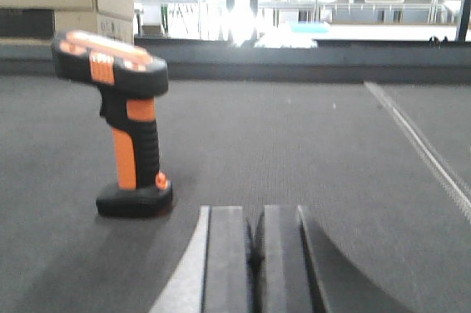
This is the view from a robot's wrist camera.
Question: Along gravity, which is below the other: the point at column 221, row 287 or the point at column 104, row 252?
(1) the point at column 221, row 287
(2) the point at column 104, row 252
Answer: (2)

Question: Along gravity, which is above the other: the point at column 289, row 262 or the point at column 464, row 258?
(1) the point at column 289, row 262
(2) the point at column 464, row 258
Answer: (1)

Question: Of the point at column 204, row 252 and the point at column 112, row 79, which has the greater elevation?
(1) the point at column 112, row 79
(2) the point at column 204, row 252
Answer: (2)

